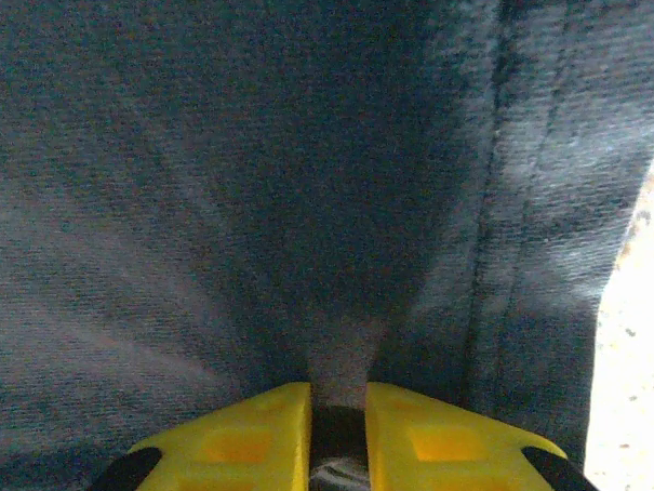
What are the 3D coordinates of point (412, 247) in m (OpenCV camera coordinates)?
(0.015, 0.000, 0.075)

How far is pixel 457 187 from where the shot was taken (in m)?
0.071

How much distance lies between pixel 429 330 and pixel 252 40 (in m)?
0.060

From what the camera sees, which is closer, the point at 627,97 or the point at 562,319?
the point at 627,97

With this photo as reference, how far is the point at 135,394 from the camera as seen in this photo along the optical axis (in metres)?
0.092

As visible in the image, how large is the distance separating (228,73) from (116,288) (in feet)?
0.148

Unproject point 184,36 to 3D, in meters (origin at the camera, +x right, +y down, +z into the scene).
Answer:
(-0.021, -0.031, 0.062)

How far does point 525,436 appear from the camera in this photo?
65 mm

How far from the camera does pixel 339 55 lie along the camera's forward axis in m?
0.062

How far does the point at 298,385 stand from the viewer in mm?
86

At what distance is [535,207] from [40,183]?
0.084 metres

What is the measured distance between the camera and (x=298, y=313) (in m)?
0.082

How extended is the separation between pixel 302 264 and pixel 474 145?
3.6cm

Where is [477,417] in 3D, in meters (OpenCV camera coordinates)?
(0.025, 0.029, 0.071)

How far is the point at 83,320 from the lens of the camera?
0.272 feet

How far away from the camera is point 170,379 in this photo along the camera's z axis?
0.293ft

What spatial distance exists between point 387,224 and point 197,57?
0.132ft

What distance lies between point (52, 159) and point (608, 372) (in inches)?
4.72

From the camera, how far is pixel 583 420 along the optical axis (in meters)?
0.094
